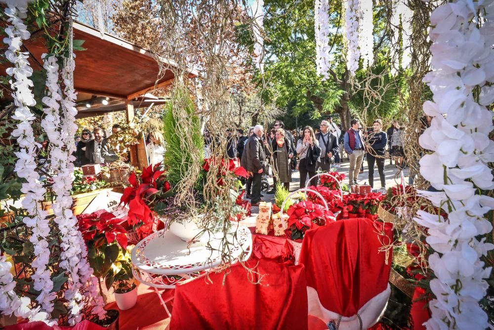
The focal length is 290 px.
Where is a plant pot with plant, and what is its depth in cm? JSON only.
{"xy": [103, 251], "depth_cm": 153.0}
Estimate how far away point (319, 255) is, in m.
1.303
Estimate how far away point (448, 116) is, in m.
0.738
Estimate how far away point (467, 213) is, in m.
0.749
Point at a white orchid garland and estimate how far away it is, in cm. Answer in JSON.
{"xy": [62, 184], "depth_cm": 119.2}
